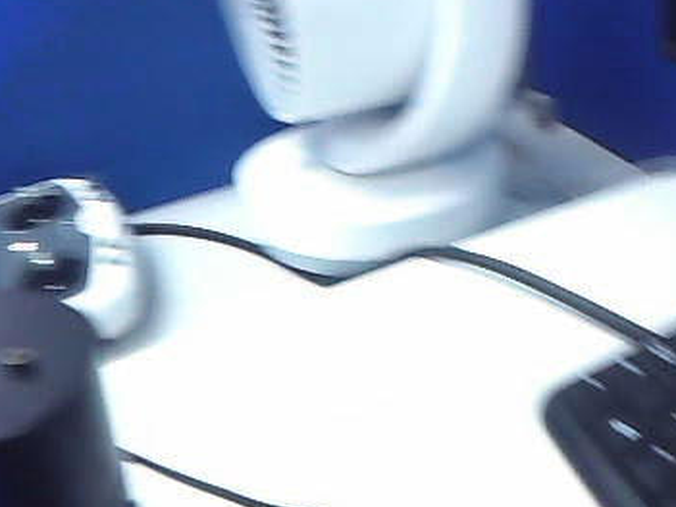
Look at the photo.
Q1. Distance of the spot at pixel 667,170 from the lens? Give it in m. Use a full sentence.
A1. The spot at pixel 667,170 is at a depth of 0.66 metres.

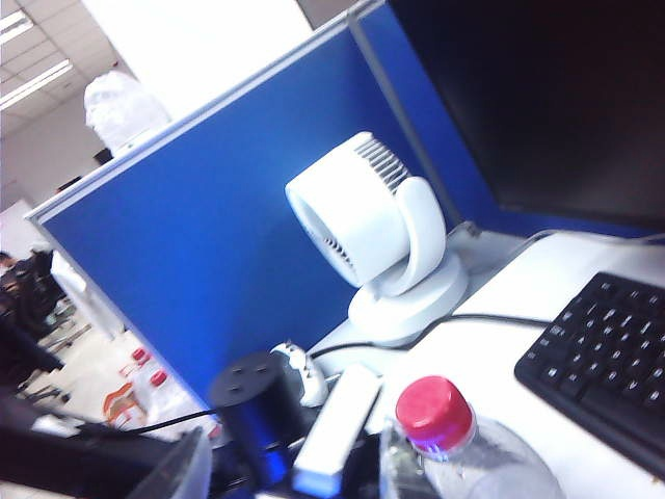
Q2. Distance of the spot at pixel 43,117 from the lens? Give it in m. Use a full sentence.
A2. The spot at pixel 43,117 is at a depth of 5.44 metres.

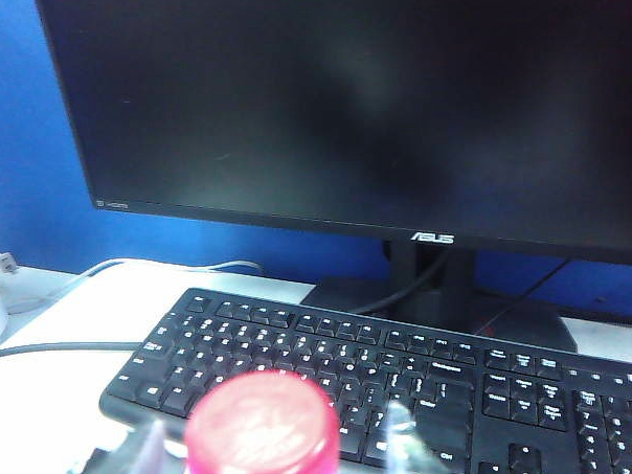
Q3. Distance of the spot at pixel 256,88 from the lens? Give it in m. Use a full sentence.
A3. The spot at pixel 256,88 is at a depth of 0.34 metres.

